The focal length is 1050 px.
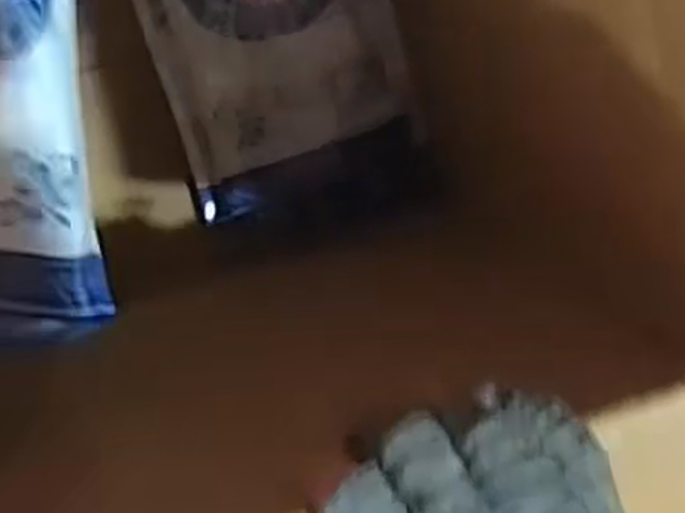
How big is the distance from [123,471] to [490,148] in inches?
13.30

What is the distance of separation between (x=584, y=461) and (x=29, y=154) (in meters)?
0.277

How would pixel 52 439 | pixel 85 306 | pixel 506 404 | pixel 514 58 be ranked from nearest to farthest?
1. pixel 506 404
2. pixel 85 306
3. pixel 52 439
4. pixel 514 58

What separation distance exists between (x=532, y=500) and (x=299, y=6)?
0.508 m

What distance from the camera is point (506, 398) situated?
13.11 inches

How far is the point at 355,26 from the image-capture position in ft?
2.575

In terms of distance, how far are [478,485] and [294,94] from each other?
1.584 feet

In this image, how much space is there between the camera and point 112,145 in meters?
0.790

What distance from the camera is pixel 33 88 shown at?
1.562 ft

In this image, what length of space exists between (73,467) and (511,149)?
361 mm

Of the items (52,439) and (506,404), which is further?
(52,439)

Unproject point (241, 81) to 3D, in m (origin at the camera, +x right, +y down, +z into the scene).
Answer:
(-0.073, -0.126, 0.745)

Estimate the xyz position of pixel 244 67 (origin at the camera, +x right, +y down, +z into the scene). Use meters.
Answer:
(-0.071, -0.136, 0.744)

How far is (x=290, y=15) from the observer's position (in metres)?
0.747

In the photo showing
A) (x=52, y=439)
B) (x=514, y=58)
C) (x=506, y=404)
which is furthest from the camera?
(x=514, y=58)

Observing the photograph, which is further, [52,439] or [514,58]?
[514,58]

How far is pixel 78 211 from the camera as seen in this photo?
0.475 m

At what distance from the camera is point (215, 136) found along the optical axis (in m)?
0.750

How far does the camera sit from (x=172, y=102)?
0.770 m

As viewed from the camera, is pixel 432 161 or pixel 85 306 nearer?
pixel 85 306

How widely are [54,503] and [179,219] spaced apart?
286 millimetres

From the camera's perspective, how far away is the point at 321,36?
0.759 m

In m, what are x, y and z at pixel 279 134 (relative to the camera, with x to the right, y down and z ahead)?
(-0.045, -0.088, 0.755)
